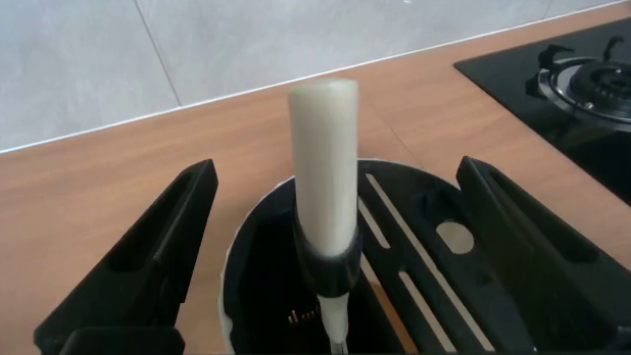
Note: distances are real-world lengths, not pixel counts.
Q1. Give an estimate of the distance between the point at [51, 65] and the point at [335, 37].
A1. 46 cm

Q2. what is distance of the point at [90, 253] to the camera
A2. 39 cm

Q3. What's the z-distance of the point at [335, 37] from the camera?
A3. 62 cm

